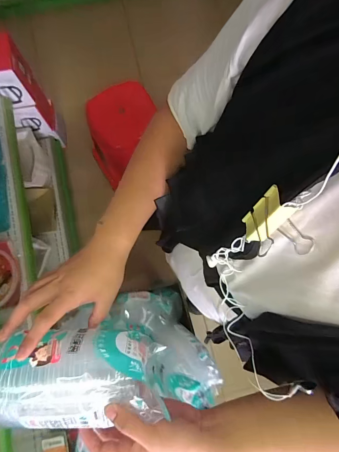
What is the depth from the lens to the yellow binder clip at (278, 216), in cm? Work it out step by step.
Edge pixels: (267, 191), (266, 253)
Actual span across the view ≈ 5.6 cm
Span in the image = √((267 − 266)² + (253 − 191)²) = 62 px
Focal length ≈ 290 px
Depth = focal length × actual span / span in the image = 290 × 5.6 / 62 = 26.2 cm
